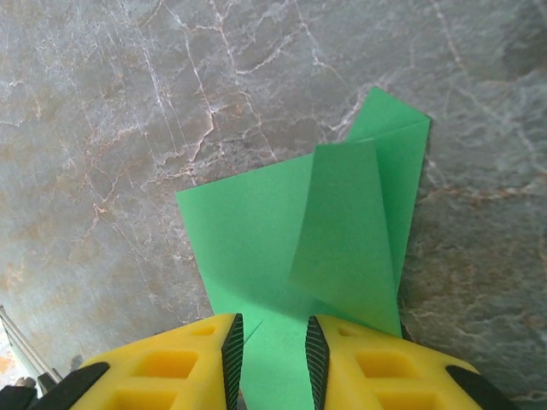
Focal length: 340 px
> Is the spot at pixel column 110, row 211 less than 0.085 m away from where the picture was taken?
No.
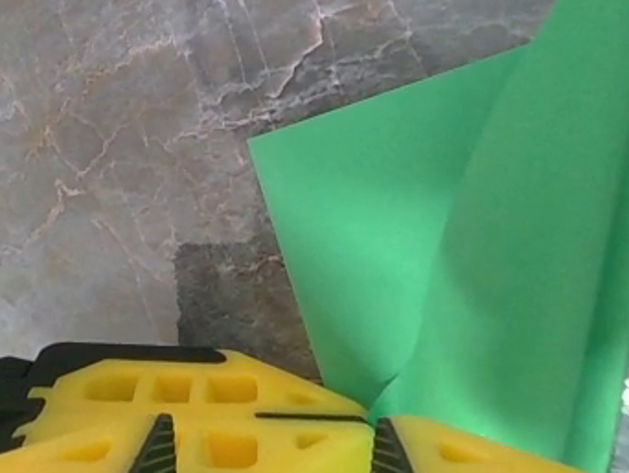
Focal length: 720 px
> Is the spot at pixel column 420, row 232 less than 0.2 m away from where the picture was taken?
Yes.
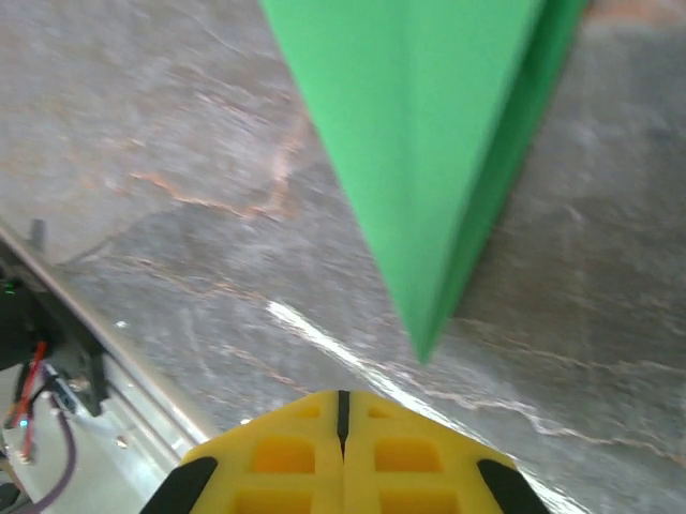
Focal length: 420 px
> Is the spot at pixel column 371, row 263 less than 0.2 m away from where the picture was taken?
Yes.
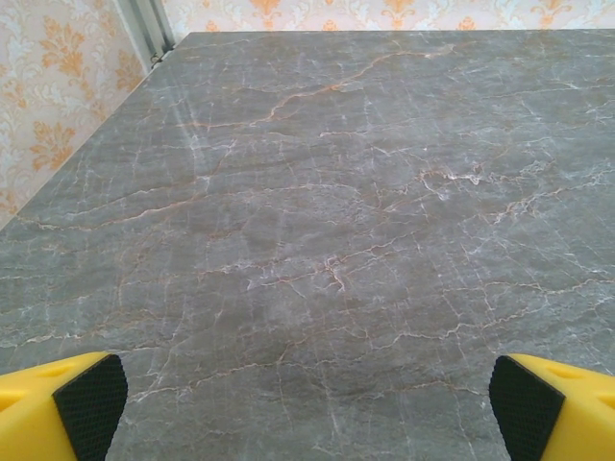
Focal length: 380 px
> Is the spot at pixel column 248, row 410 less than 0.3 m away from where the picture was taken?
Yes.
